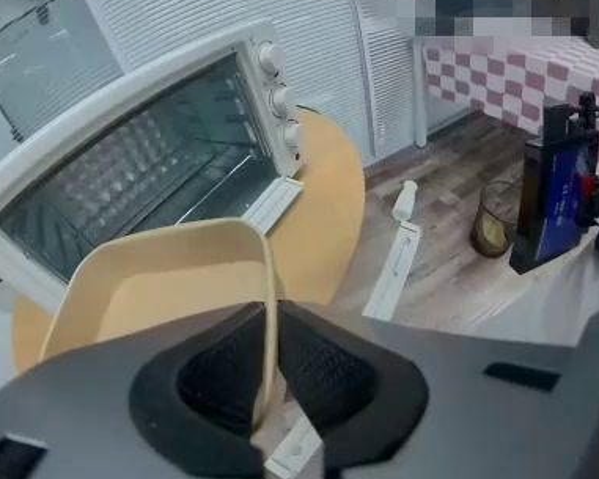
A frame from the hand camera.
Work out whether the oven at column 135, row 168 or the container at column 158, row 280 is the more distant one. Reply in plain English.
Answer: the oven
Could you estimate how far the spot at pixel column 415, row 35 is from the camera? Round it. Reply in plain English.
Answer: The depth is 91 cm.
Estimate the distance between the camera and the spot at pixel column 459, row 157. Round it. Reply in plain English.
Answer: About 134 cm.
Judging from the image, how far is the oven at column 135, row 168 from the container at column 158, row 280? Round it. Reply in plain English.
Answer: roughly 33 cm
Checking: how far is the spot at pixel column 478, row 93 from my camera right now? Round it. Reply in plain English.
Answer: The depth is 83 cm.
